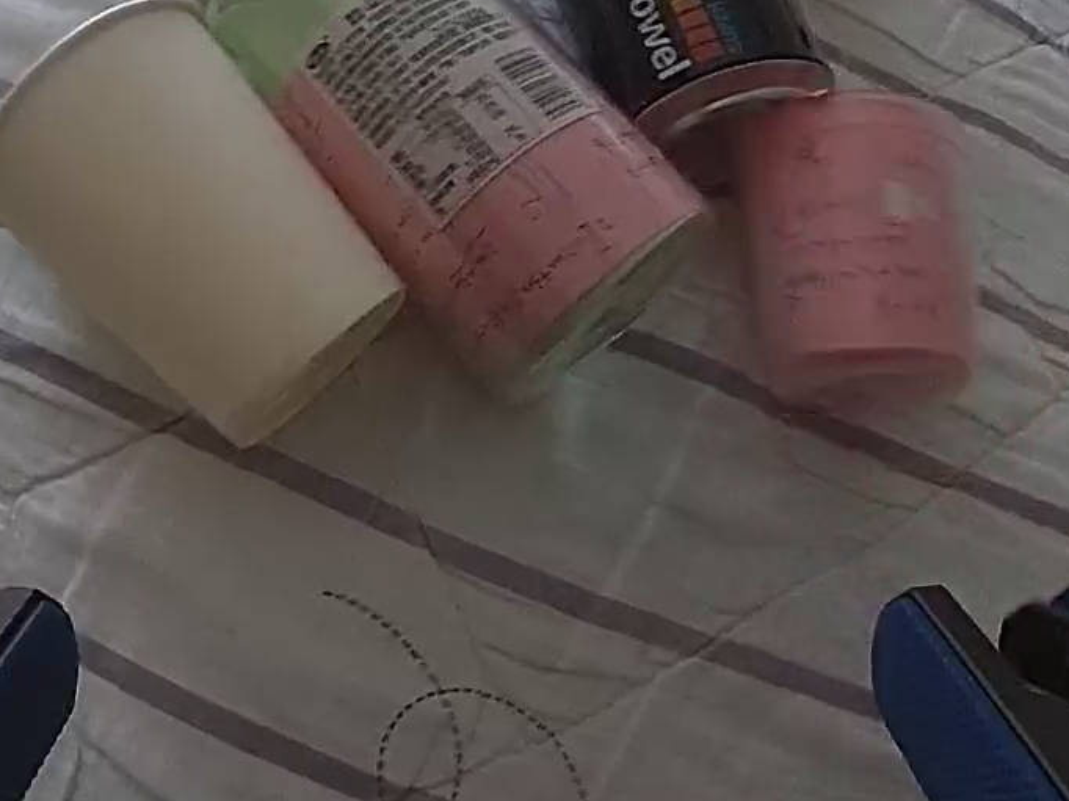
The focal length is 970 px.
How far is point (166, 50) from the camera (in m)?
0.201
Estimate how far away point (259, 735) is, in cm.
20.8
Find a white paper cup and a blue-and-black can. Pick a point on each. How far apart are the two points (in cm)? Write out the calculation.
White paper cup: pixel (137, 165), depth ≈ 19.4 cm
Blue-and-black can: pixel (676, 3), depth ≈ 23.4 cm
Difference in the image plane ≈ 13.2 cm
Depth difference = 23.4 - 19.4 = 4.0 cm
Total distance = √(difference in the image plane² + depth difference²) = √(13.2² + 4.0²) = 13.8 cm
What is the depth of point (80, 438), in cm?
23.1
